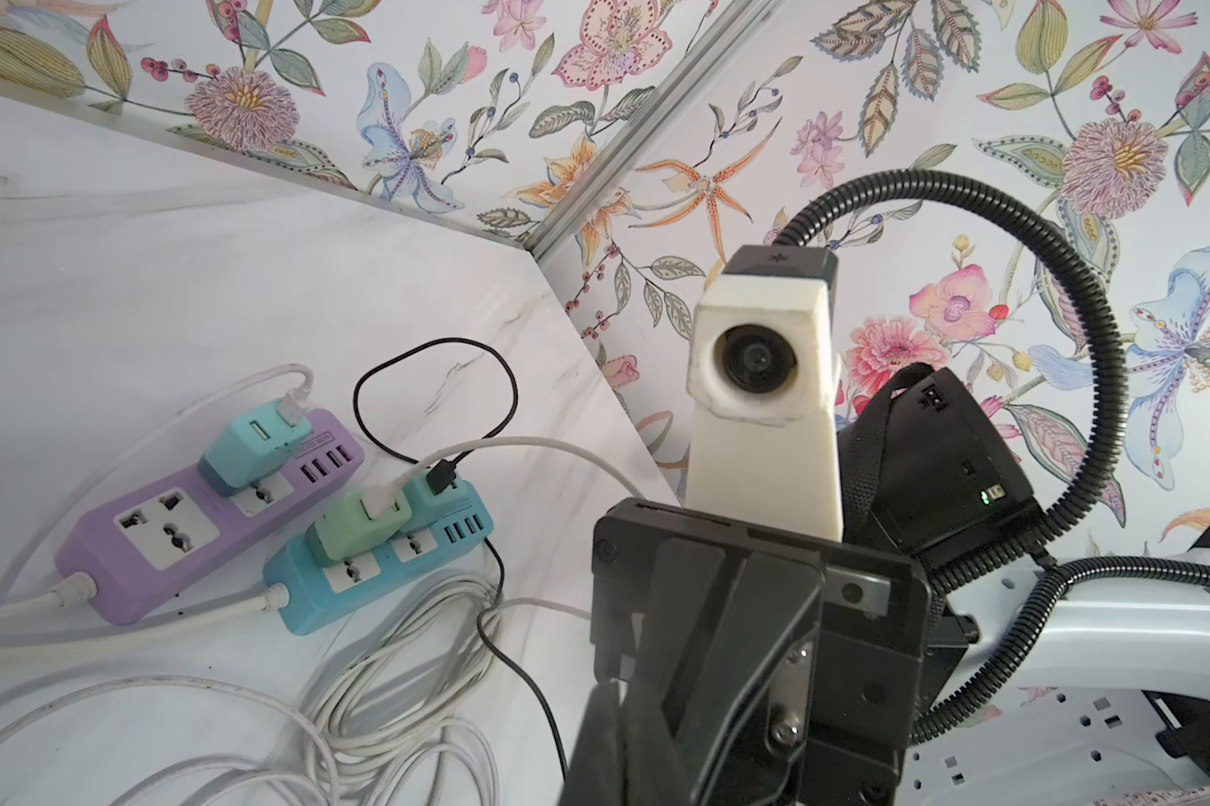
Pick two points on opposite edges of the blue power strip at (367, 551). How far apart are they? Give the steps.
True size: about 15.5 cm
Opposite edges: (289, 591), (479, 496)
Size in the image = sqrt((479 - 289)^2 + (591 - 496)^2) = 212 px
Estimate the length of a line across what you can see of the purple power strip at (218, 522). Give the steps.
True size: about 5.3 cm
Opposite edges: (183, 469), (238, 553)
Size in the image = sqrt((238 - 183)^2 + (553 - 469)^2) = 100 px
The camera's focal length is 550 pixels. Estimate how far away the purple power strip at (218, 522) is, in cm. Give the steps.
Depth = focal length * true size / size in the image = 550 * 5.3 / 100 = 29.1 cm
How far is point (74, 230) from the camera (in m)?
0.366
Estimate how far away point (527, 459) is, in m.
0.588
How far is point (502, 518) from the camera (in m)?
0.511
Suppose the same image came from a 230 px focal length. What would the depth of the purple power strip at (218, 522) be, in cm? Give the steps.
Depth = focal length * true size / size in the image = 230 * 5.3 / 100 = 12.2 cm
